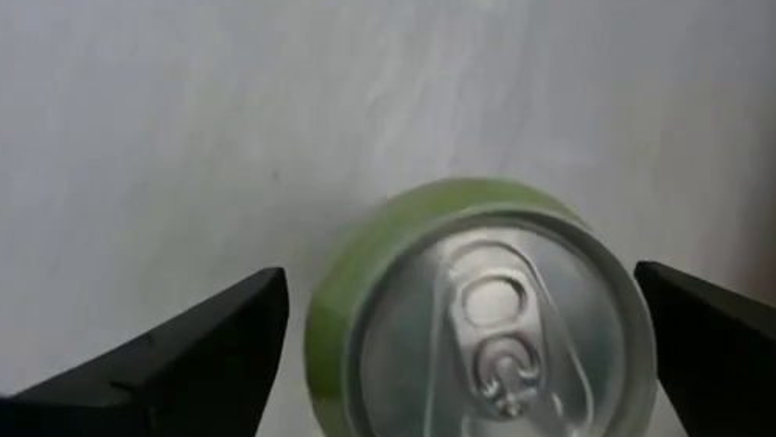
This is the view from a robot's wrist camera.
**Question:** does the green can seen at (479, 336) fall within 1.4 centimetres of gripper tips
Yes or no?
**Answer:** No

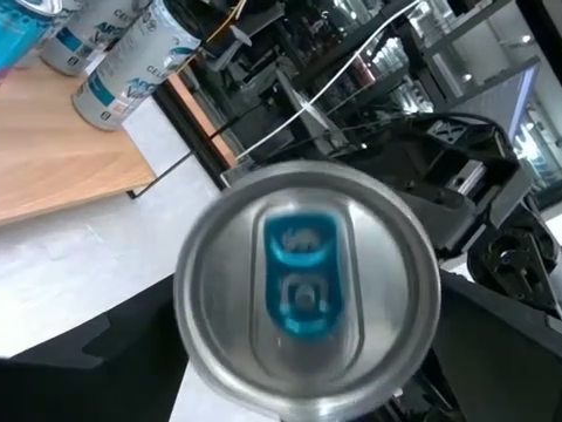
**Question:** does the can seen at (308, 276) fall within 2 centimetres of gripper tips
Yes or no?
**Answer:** No

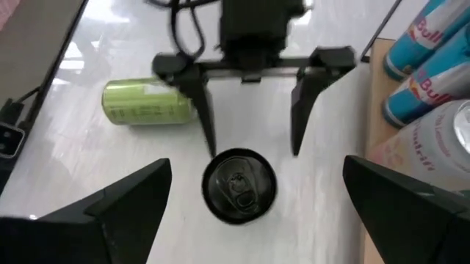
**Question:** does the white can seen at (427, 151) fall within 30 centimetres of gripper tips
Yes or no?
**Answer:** Yes

